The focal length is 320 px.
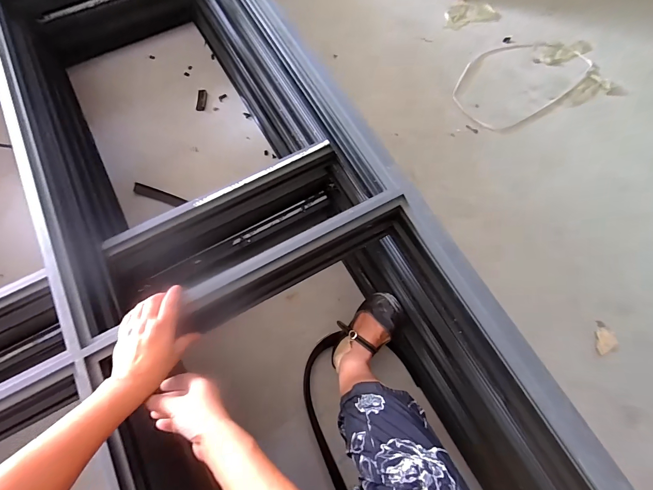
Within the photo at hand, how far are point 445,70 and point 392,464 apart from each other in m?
1.27

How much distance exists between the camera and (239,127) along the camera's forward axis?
3.578ft

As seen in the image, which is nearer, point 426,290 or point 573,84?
point 426,290

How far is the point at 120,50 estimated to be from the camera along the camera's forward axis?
1218 mm

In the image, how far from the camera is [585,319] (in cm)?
89.7

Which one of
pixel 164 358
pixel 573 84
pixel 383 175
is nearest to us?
pixel 164 358

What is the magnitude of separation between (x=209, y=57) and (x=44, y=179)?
828 millimetres

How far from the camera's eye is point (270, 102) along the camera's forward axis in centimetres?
94.1

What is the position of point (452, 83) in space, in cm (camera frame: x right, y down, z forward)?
(46.3, -59.1, 116.9)

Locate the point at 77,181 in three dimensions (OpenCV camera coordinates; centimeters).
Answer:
(-53.9, -13.8, 69.1)

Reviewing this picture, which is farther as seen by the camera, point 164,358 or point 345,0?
point 345,0

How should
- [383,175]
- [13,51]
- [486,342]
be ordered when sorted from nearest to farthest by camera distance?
[486,342]
[383,175]
[13,51]

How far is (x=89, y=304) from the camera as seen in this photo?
52.2 cm

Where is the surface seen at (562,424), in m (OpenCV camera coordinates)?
(0.333, 0.253, 0.450)

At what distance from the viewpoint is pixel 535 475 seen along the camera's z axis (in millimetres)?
542

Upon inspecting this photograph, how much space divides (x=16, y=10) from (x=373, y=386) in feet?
4.20

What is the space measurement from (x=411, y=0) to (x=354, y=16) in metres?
0.23

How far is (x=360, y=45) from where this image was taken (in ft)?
4.00

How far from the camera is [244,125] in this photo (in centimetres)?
109.2

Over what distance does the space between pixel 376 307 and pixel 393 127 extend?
0.67 meters

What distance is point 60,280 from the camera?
0.51 m

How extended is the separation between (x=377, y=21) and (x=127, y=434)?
4.816 feet
